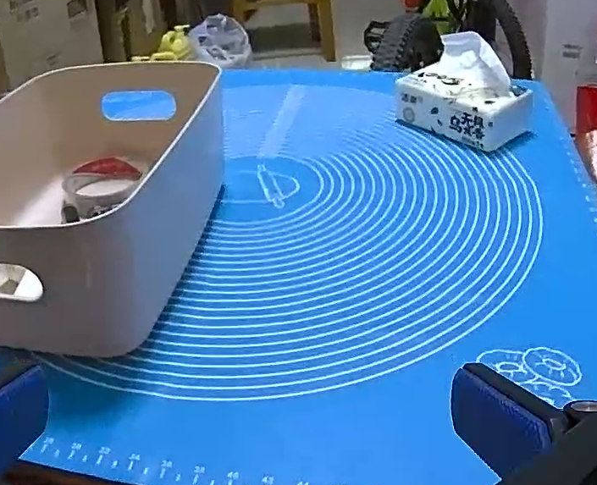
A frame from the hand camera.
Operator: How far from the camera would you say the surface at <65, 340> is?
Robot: Approximately 39.7 centimeters.
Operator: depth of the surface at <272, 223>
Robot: 54.9 centimeters, roughly.
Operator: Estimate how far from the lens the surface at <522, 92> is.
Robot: I'd say 64.9 centimeters.
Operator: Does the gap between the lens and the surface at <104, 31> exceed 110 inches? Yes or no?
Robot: No.
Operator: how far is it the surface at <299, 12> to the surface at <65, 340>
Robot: Around 274.3 centimeters, point to point.
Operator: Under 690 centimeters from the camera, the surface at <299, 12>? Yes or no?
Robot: Yes.
